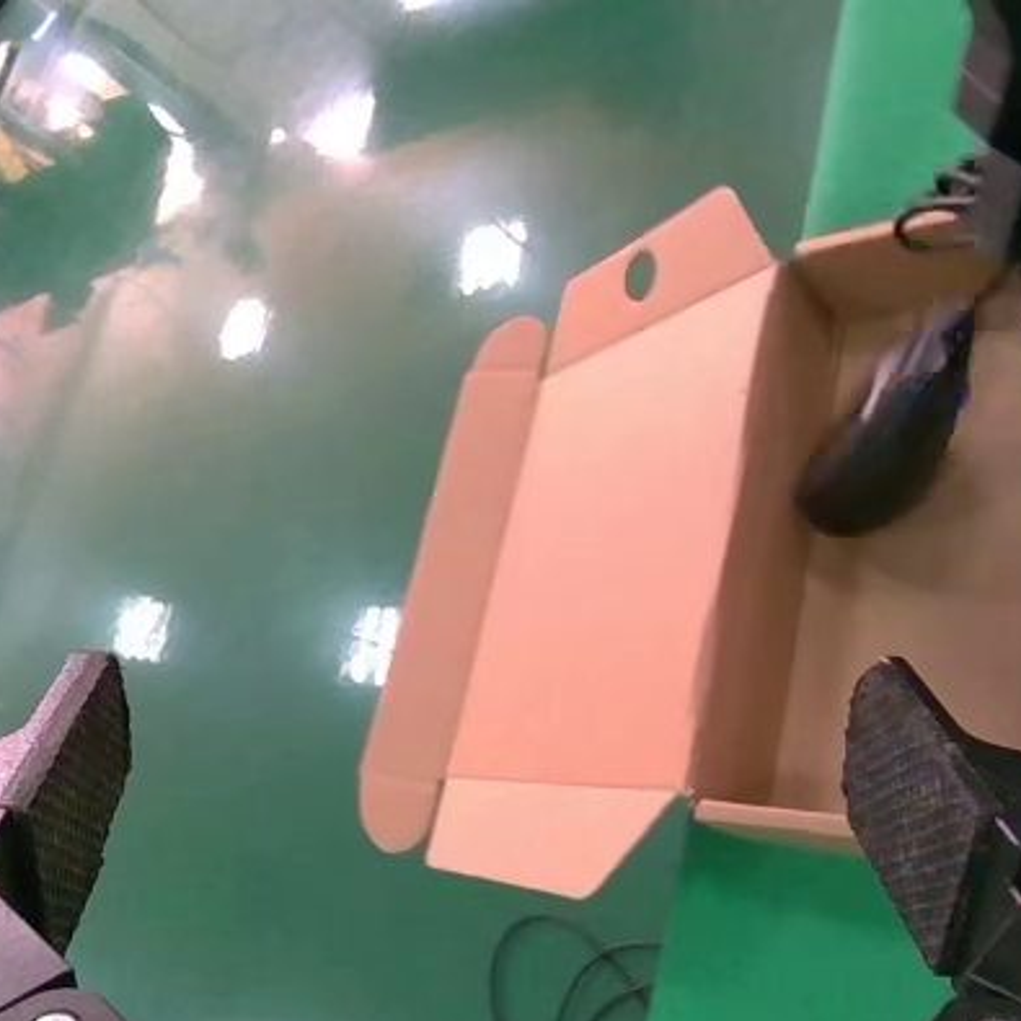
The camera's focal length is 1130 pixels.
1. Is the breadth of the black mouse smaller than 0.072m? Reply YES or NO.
YES
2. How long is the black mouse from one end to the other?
0.094m
